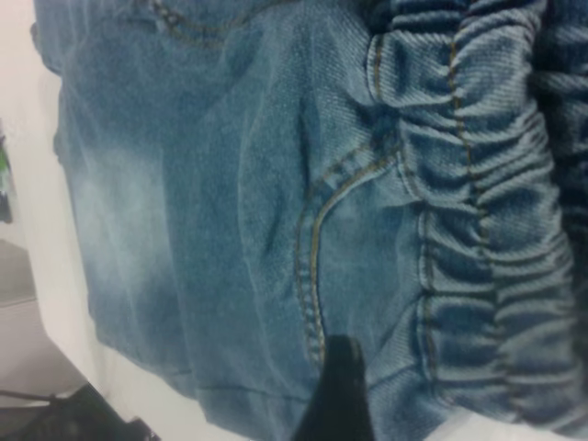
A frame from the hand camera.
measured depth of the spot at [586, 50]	12.1cm.
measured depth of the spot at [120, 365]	48.2cm.
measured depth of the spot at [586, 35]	12.0cm.
